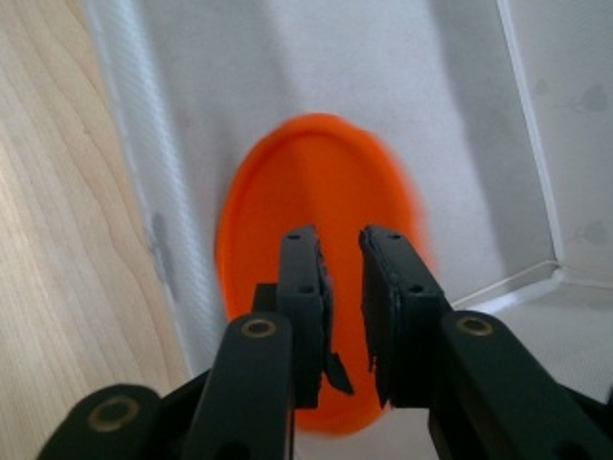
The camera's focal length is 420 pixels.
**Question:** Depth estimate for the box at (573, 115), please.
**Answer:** 11.4 in.

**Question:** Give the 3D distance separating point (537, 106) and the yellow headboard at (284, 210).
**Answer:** Not in the image.

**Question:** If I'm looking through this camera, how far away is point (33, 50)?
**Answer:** 9.3 in.

